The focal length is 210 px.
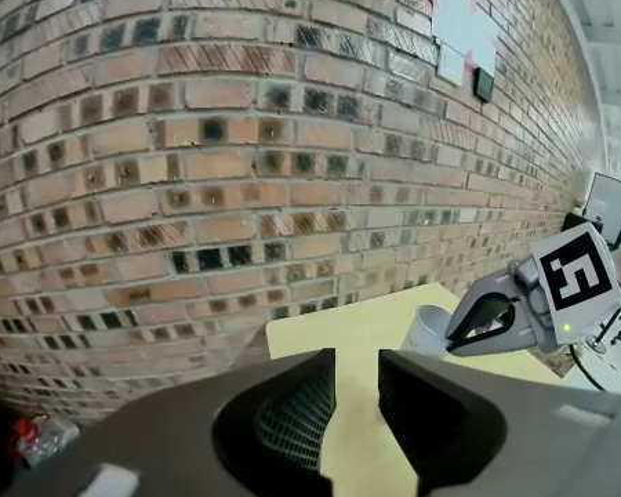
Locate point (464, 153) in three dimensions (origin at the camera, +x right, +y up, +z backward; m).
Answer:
(0.444, 0.289, -0.480)

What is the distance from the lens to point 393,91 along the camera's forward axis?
0.361 meters

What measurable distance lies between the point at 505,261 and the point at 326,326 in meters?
1.153

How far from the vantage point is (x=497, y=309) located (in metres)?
0.176

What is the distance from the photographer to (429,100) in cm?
38.5

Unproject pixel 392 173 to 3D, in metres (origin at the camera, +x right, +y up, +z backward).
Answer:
(0.189, 0.181, -0.450)

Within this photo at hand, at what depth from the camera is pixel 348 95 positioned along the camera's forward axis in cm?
35.0

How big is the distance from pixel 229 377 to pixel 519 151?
1.095m

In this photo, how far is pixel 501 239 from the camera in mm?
757

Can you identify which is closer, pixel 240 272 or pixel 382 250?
pixel 240 272

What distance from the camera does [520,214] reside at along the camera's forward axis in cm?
73.9

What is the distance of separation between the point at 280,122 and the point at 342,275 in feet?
1.249

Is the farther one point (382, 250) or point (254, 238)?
point (382, 250)

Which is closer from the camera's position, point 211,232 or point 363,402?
point 363,402

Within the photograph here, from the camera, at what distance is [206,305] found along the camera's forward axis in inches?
18.05

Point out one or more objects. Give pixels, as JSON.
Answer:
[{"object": "cup", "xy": [428, 327]}]

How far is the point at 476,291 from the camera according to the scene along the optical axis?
0.623ft

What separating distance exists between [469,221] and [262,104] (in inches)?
29.05
